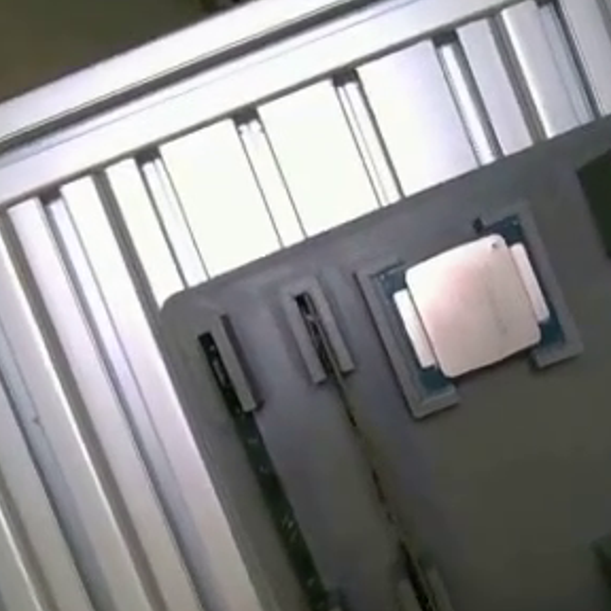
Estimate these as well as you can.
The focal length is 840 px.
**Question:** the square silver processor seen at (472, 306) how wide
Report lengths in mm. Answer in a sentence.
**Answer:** The square silver processor seen at (472, 306) measures 49 millimetres across.

